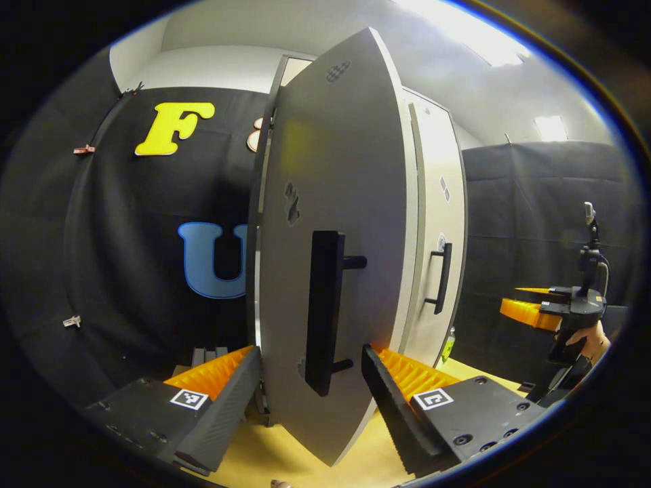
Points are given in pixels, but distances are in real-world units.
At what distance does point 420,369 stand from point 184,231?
2.641ft

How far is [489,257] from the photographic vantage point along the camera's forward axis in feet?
3.439

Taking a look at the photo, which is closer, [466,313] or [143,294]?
[143,294]

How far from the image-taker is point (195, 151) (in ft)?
2.144

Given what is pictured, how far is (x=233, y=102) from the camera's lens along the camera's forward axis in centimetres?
71.4

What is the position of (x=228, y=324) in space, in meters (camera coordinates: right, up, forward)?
(-0.389, -0.370, 0.757)

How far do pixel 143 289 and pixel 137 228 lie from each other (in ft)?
0.829

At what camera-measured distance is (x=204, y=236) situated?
703 millimetres

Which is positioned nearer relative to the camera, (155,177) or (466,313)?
(155,177)

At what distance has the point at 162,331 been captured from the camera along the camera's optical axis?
0.596m

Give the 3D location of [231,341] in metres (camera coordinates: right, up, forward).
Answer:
(-0.386, -0.463, 0.761)

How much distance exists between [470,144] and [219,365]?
9.818ft

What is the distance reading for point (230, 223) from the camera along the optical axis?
0.758 m

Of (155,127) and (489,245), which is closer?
(155,127)

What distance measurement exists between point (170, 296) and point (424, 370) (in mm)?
834

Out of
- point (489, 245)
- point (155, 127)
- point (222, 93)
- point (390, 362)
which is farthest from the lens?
point (489, 245)

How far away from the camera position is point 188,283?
0.672 m

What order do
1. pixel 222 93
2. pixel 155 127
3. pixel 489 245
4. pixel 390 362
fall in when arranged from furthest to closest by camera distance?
pixel 489 245 → pixel 222 93 → pixel 155 127 → pixel 390 362

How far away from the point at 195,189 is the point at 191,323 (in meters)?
0.584

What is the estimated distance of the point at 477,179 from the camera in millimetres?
1157

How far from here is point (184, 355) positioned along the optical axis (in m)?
0.639

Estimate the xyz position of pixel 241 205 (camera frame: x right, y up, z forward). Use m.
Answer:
(-0.322, 0.171, 0.775)

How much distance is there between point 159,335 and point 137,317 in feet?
0.388
